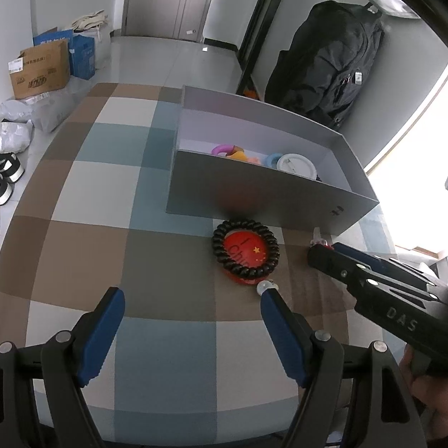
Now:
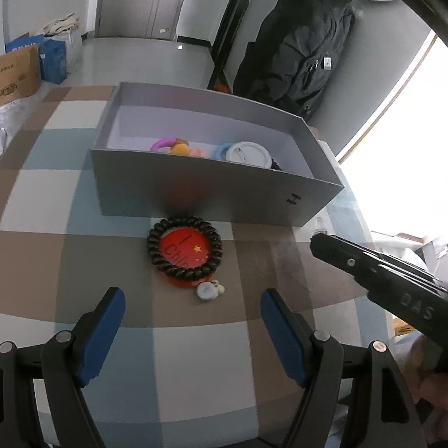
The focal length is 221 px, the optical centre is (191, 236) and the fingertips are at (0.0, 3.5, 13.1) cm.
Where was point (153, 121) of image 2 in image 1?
[211, 127]
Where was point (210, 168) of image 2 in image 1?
[268, 176]
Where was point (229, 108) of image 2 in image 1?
[278, 120]
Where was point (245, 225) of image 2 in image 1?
[293, 231]
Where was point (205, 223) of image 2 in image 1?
[263, 227]
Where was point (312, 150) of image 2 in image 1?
[351, 165]
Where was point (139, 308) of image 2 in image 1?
[203, 303]
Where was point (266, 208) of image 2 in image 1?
[311, 217]
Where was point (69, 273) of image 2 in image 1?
[134, 268]
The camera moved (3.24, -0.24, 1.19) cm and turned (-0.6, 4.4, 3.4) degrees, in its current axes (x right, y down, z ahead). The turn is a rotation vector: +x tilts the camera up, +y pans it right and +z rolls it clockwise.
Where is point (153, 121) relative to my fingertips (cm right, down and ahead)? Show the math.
In image 1: (211, 127)
Lens distortion: too large to triangulate
Depth: about 18.4 cm
Right of the camera: about -3.5 cm
Down from the camera: about -10.7 cm
Offset = (right, down, depth) - fingertips = (-3.5, -10.7, 18.4) - (0.0, 3.5, 13.1) = (-3.5, -14.2, 5.3) cm
Would the fingertips close on that exact spot? no
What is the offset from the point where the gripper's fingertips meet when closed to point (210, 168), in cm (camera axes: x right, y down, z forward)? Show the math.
In image 1: (268, 176)
Lens distortion: too large to triangulate
Depth: about 12.1 cm
Right of the camera = (x - centre x) * depth / focal length = (210 - 191) * 12.1 / 221 = 1.0 cm
Down from the camera = (y - centre y) * depth / focal length = (168 - 236) * 12.1 / 221 = -3.7 cm
Offset = (right, down, depth) - fingertips = (1.0, -3.7, 12.1) - (0.0, 3.5, 13.1) = (1.0, -7.2, -1.0) cm
Would the fingertips close on that exact spot? no
